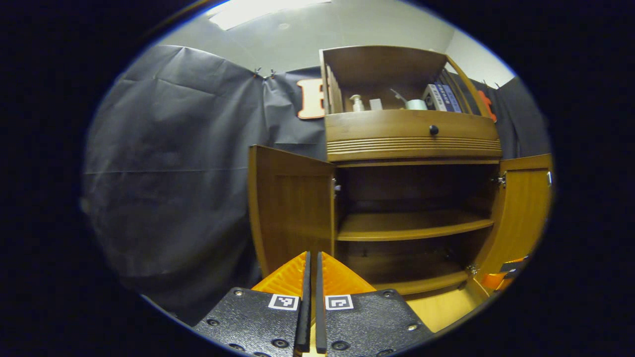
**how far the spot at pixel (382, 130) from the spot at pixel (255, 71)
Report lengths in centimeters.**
About 108.1 centimeters

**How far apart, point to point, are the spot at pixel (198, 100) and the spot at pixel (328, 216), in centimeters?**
About 70.4 centimeters

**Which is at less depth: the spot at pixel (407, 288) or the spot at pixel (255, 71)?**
The spot at pixel (407, 288)

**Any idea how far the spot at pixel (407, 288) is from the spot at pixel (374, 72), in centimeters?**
About 110.4 centimeters

